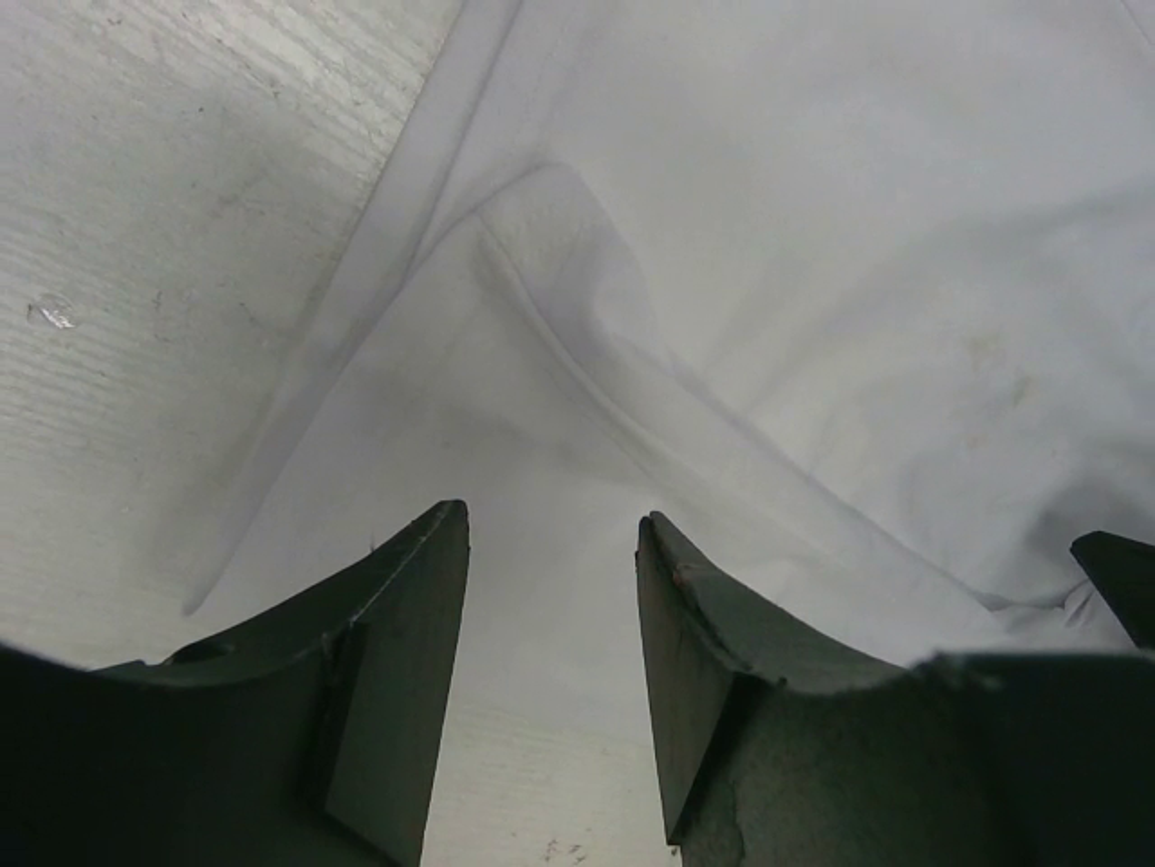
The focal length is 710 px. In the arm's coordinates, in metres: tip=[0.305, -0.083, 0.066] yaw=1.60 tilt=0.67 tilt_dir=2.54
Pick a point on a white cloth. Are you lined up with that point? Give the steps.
White cloth: pixel (787, 275)
Spot straight below the gripper: (477, 443)
Gap right in the picture ≈ 0.098 m
Gap up in the picture ≈ 0.040 m
Picture right, in the arm's axes = (cos(yaw), sin(yaw)) = (cos(1.60), sin(1.60)) = (-0.029, 1.000)
Picture up, in the arm's axes = (-sin(yaw), cos(yaw)) = (-1.000, -0.029)
Move = gap right · picture right + gap up · picture up = 0.098 · (-0.029, 1.000) + 0.040 · (-1.000, -0.029) = (-0.043, 0.097) m
Goal = tip + move = (0.305, -0.083) + (-0.043, 0.097) = (0.262, 0.014) m
Length of the move = √((-0.043)² + 0.097²) = 0.106 m
Lined up (within 0.02 m)? 0.106 ≥ 0.02, so no
